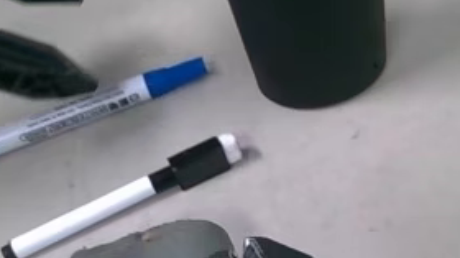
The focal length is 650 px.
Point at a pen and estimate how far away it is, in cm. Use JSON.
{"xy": [212, 156], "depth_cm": 27.5}
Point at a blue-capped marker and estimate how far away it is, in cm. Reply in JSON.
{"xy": [150, 84], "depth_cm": 33.2}
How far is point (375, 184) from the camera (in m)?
0.249
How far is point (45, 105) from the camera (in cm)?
36.4
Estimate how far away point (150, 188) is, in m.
0.278
